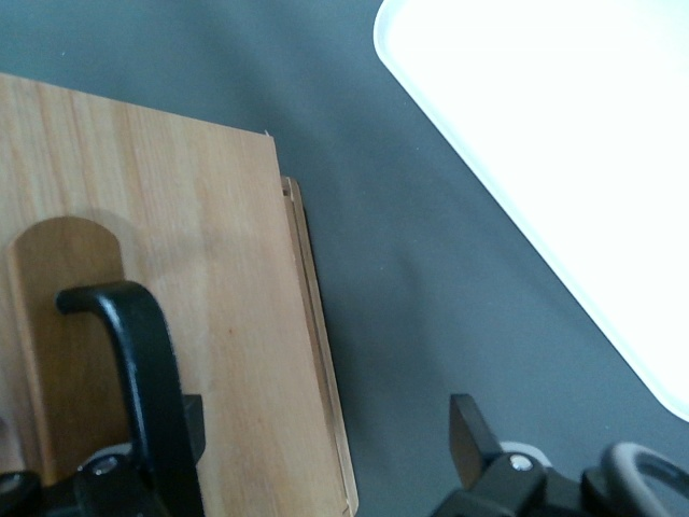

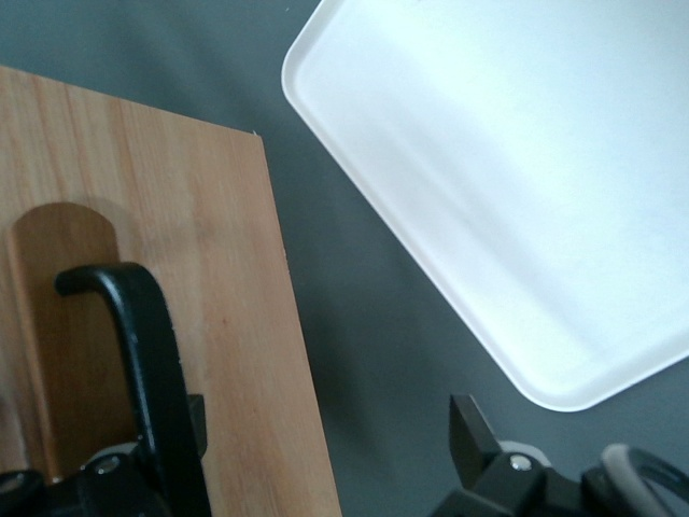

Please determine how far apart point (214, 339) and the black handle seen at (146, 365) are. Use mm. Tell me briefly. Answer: Looks like 66 mm.
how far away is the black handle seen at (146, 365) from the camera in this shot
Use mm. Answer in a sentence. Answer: It's about 108 mm away.
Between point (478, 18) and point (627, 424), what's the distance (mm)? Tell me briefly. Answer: Best guess: 305 mm.
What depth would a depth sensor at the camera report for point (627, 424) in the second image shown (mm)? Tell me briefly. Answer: Approximately 280 mm.
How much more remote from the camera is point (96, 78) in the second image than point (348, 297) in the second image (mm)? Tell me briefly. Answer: Around 161 mm, I think.
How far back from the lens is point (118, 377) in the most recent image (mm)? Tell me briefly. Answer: Estimated at 139 mm.
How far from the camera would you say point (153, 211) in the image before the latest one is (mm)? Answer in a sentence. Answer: It's roughly 162 mm from the lens.
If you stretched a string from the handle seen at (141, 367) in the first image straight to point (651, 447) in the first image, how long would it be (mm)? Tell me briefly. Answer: Straight line: 322 mm.
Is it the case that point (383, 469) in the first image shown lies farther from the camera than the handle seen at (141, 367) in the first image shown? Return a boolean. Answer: True
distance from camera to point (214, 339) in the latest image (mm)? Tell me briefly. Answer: About 174 mm.
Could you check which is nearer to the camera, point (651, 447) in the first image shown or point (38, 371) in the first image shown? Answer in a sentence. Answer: It looks like point (38, 371) in the first image shown is nearer.
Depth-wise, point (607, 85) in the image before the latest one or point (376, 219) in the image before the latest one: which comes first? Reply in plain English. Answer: Point (607, 85) in the image before the latest one, by the look of it.
